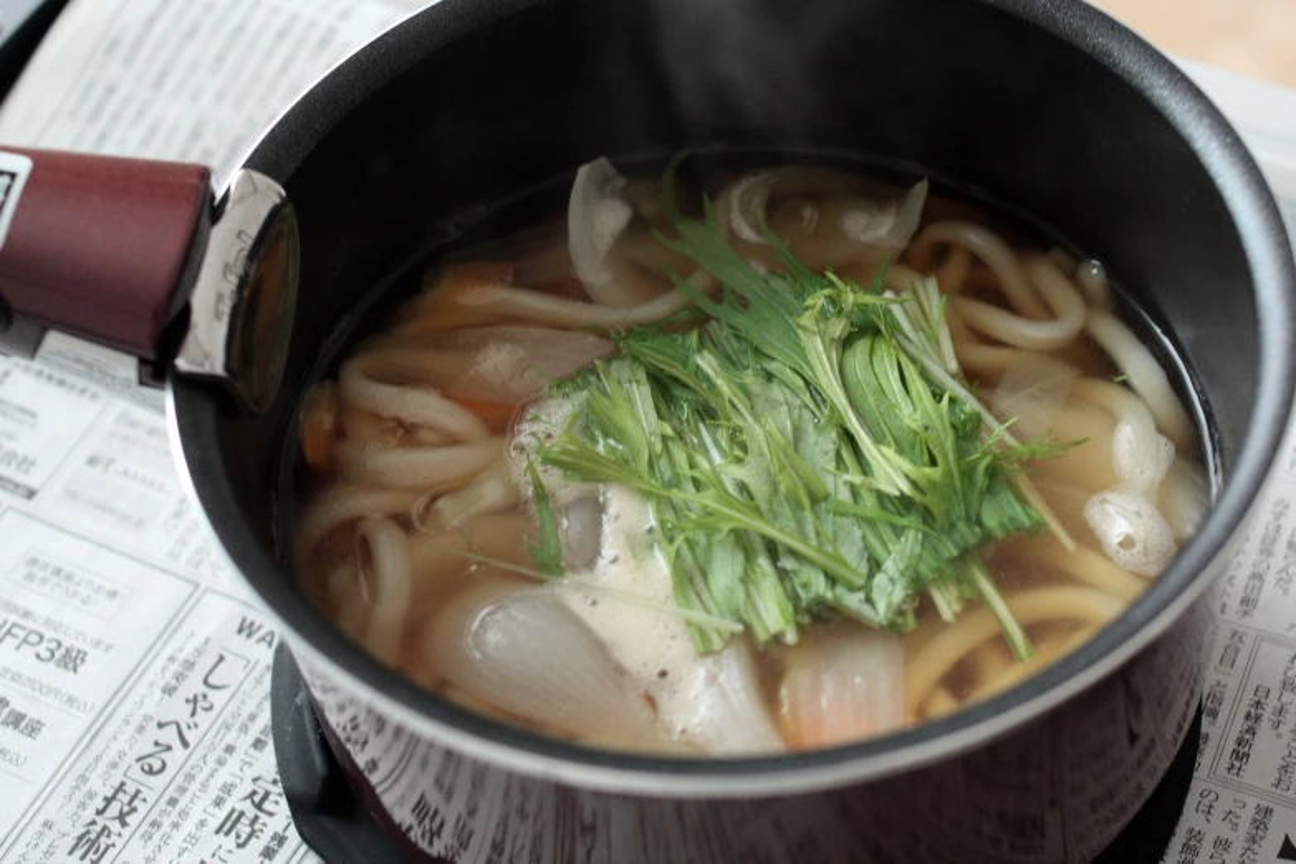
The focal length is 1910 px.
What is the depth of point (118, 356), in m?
0.28
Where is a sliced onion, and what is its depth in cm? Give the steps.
Position in the image: (535, 664)
Edge pixels: (439, 611), (657, 735)
Size in the image = √((657 − 439)² + (735 − 611)²) = 251 px
Real size ≈ 4.1 cm
Distance = focal length × real size / size in the image = 1910 × 4.1 / 251 = 31.2 cm
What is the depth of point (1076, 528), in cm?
33.0
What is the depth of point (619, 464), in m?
0.33
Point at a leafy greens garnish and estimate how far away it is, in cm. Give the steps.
Position in the image: (796, 449)
Edge pixels: (618, 345), (1025, 638)
Size in the image = √((1025 − 618)² + (638 − 345)²) = 501 px
Real size ≈ 8.7 cm
Distance = focal length × real size / size in the image = 1910 × 8.7 / 501 = 33.2 cm
